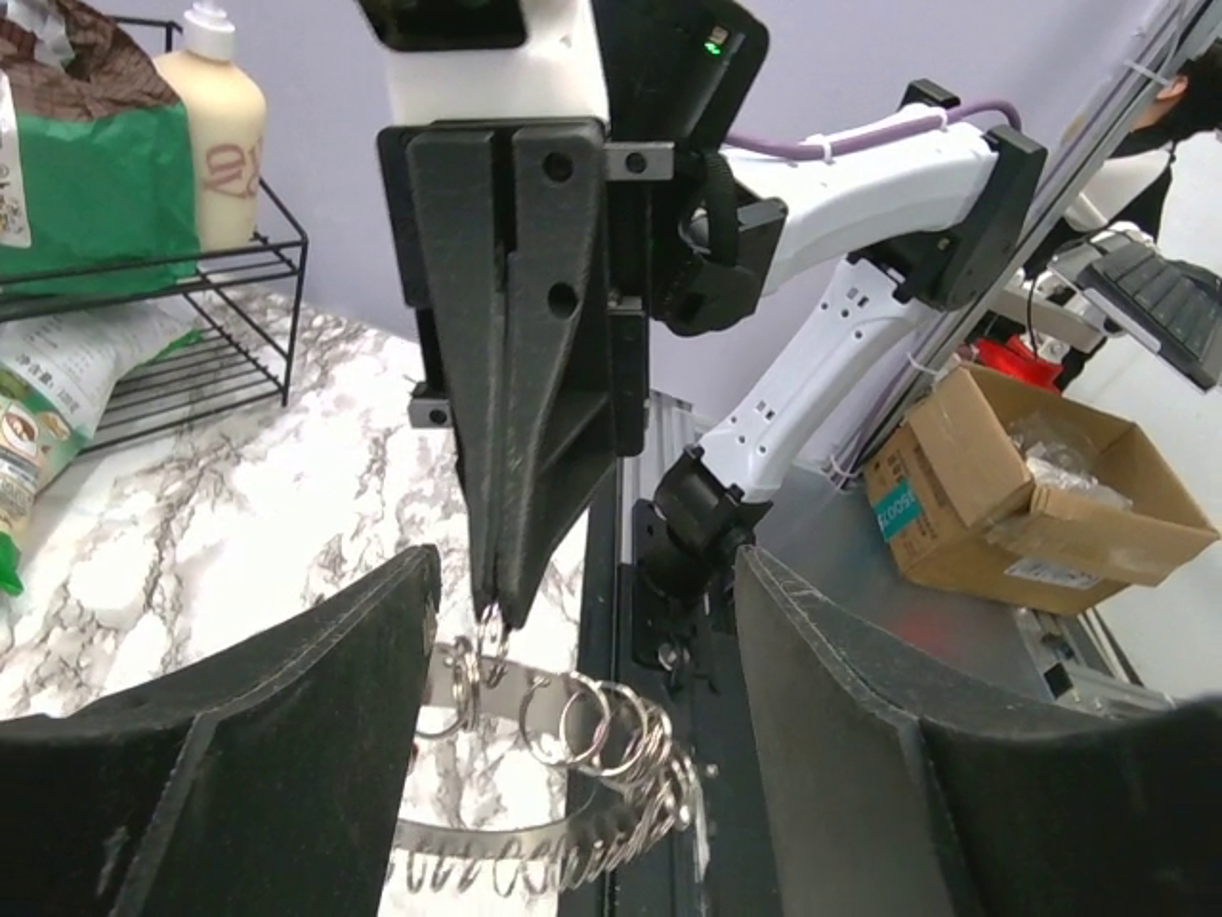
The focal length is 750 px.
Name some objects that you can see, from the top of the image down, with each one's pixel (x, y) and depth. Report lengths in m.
- cream plastic bottle: [226, 109], 0.505 m
- green brown bag: [96, 169], 0.430 m
- black keyboard: [1152, 289], 0.712 m
- black wire rack: [247, 300], 0.770 m
- red plastic object: [1012, 358], 1.383 m
- white green snack bag: [60, 375], 0.494 m
- cardboard box: [957, 507], 0.789 m

